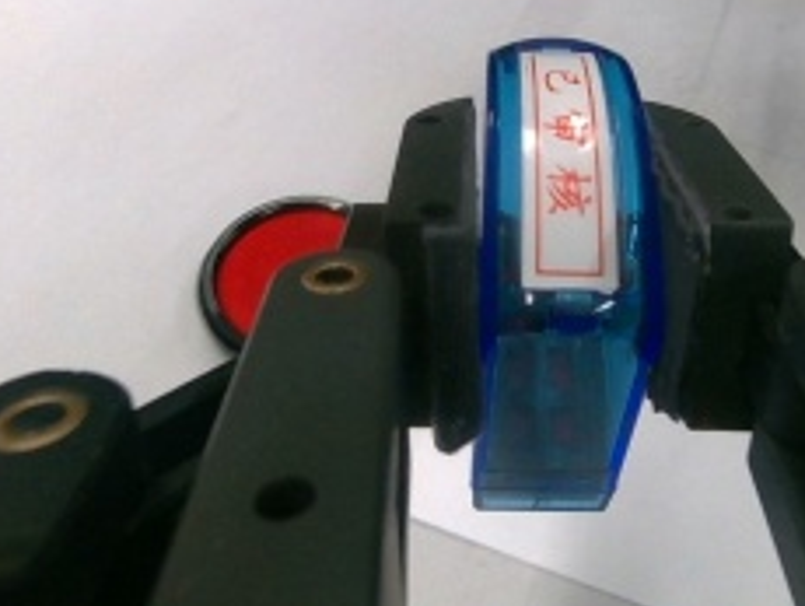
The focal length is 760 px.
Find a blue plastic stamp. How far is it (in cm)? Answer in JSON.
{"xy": [568, 243], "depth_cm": 9.6}
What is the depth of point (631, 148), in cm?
10.2
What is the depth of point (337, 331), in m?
0.07
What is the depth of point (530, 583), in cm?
21.4
